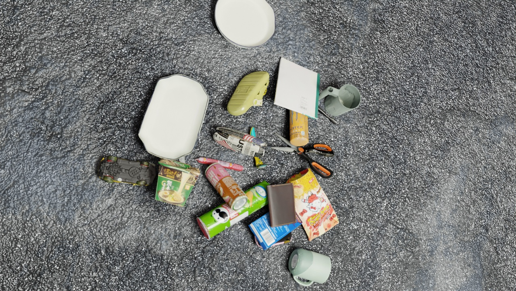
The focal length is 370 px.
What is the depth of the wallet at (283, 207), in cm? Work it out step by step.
Opposite edges: (279, 184), (282, 225)
Real span: about 12.1 cm
Apparent span = sqrt((282 - 279)^2 + (225 - 184)^2) = 41 px
Depth = focal length * real span / apparent span = 370 * 12.1 / 41 = 109.2 cm
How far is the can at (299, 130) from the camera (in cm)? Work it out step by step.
Opposite edges: (298, 112), (298, 146)
Real span: about 10.7 cm
Apparent span = 146 - 112 = 34 px
Depth = focal length * real span / apparent span = 370 * 10.7 / 34 = 116.4 cm
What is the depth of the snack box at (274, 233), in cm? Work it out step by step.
Opposite edges: (263, 249), (300, 222)
Real span: about 13.6 cm
Apparent span = sqrt((300 - 263)^2 + (249 - 222)^2) = 46 px
Depth = focal length * real span / apparent span = 370 * 13.6 / 46 = 109.4 cm
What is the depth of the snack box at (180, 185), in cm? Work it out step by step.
Opposite edges: (158, 163), (199, 174)
Real span: about 11.8 cm
Apparent span = sqrt((199 - 158)^2 + (174 - 163)^2) = 42 px
Depth = focal length * real span / apparent span = 370 * 11.8 / 42 = 104.0 cm
